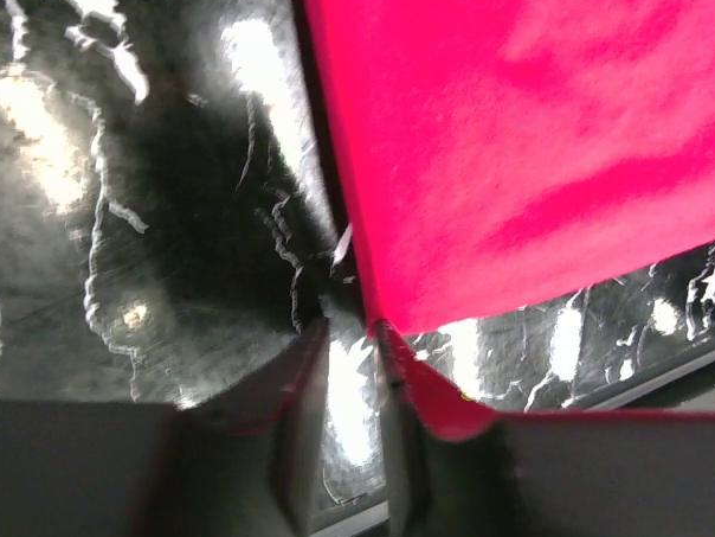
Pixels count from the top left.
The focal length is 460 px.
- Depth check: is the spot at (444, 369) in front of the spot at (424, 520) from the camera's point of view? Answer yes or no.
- no
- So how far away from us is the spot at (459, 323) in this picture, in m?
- 0.173 meters
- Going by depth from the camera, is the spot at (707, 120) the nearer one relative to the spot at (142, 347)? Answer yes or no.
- no
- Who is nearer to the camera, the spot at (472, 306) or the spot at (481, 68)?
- the spot at (481, 68)
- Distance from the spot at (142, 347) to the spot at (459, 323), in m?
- 0.109 meters
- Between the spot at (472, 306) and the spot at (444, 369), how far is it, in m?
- 0.035 meters
